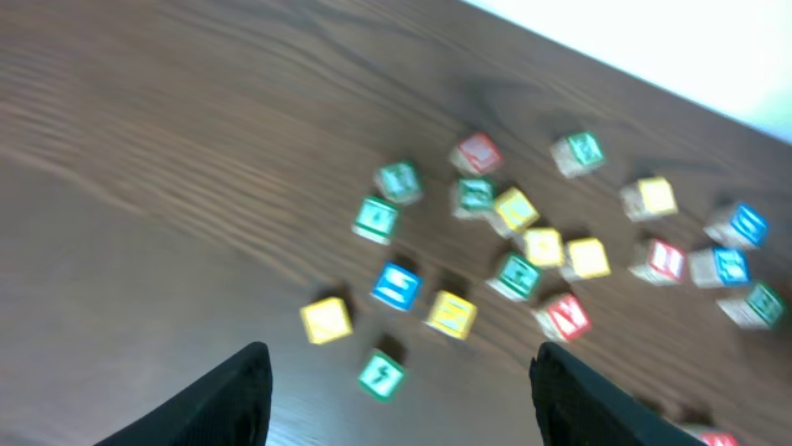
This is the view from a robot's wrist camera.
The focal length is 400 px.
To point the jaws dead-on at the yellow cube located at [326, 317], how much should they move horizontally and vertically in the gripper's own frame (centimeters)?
Aligning the claw with the yellow cube located at [326, 317] in the gripper's own frame takes 5.8 centimeters left and 13.9 centimeters down.
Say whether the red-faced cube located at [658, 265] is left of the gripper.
No
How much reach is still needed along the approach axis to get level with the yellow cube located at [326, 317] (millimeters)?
The yellow cube located at [326, 317]: 187 millimeters.
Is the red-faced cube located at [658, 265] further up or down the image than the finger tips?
The red-faced cube located at [658, 265] is further up in the image.
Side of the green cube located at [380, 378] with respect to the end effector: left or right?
Left, I think.
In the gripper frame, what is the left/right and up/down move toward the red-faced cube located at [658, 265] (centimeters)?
Move the gripper 23.9 centimeters right and 12.4 centimeters down.
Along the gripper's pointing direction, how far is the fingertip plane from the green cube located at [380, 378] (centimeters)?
16.1 centimeters or so.
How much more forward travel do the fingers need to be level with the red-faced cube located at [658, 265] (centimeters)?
It's 24.2 centimeters.
